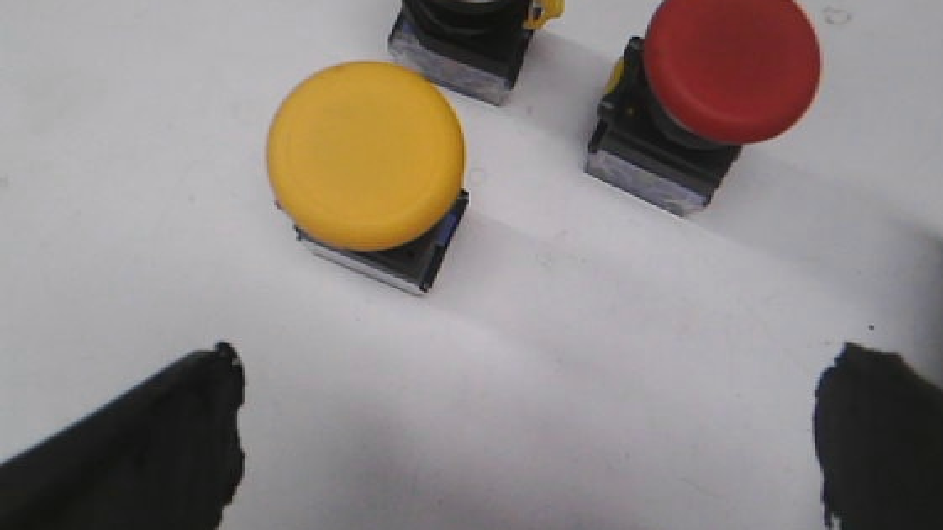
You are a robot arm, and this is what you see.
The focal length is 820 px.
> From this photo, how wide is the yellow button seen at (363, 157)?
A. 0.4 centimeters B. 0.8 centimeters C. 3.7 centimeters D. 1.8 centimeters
C
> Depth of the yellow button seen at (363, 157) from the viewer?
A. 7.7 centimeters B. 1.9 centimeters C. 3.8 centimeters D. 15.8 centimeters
D
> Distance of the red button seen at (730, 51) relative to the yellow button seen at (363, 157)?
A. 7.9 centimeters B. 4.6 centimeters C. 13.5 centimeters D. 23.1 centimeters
A
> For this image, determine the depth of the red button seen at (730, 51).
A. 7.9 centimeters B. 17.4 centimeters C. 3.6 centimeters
B
